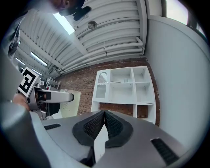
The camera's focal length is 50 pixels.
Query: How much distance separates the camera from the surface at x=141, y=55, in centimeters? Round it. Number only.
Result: 119
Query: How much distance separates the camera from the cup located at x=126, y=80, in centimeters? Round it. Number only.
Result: 85
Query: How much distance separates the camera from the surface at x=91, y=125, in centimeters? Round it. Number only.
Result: 6
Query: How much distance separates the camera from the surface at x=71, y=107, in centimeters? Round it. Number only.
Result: 14
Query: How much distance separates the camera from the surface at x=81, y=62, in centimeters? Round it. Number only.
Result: 165
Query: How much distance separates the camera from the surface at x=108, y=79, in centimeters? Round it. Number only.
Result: 88
